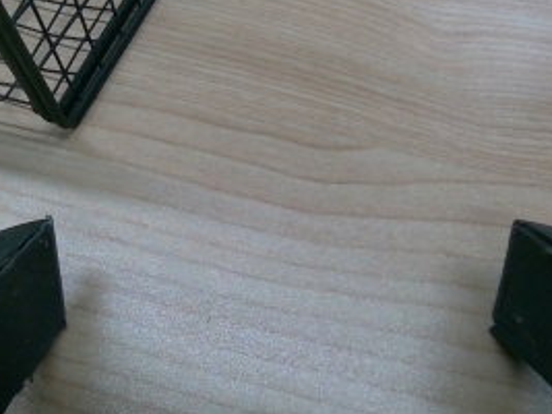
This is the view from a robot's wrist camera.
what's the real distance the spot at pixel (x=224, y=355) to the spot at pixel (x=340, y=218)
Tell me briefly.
About 1.6 in.
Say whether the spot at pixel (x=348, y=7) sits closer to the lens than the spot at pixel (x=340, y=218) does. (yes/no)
no
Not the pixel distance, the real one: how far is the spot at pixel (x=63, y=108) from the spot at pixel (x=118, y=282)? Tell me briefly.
Straight line: 1.9 in.
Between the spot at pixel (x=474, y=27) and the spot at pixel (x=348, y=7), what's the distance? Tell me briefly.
Close to 1.5 in.
